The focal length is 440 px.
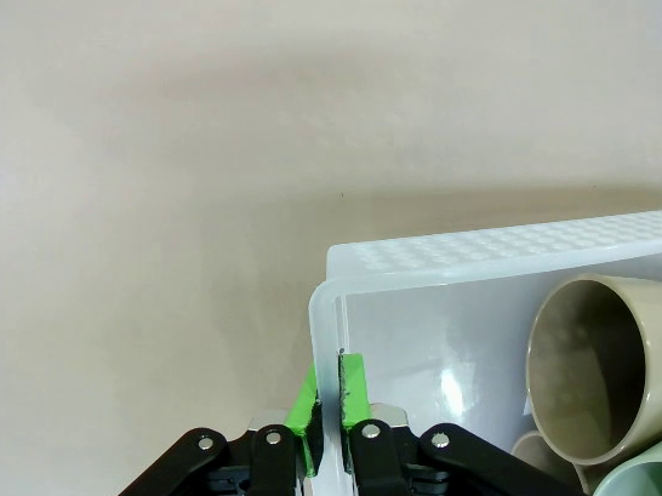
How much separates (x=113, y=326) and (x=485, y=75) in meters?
0.24

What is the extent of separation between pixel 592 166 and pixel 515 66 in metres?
0.07

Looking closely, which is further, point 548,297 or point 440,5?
point 548,297

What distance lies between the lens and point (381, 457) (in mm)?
89

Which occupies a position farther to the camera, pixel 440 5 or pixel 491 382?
pixel 491 382

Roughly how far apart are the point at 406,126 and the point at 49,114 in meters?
0.19

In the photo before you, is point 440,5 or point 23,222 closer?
point 440,5

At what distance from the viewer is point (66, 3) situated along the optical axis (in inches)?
6.97

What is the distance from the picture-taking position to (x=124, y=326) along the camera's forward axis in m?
0.23

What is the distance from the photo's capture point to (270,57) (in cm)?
18.9

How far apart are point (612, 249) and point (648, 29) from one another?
156 mm

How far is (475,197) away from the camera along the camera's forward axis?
20.9 cm

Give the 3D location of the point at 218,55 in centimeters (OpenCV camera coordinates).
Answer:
(-5.2, -9.1, 18.9)

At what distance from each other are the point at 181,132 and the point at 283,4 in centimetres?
7.8

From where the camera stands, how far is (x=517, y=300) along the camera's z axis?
0.21 meters

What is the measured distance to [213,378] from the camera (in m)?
0.24

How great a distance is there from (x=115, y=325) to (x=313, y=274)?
0.12 m

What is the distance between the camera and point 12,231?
0.699ft

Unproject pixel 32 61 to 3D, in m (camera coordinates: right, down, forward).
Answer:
(-0.163, -0.103, 0.186)

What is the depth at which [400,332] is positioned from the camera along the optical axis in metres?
0.22

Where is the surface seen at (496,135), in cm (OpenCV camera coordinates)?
(8.1, -5.5, 19.9)
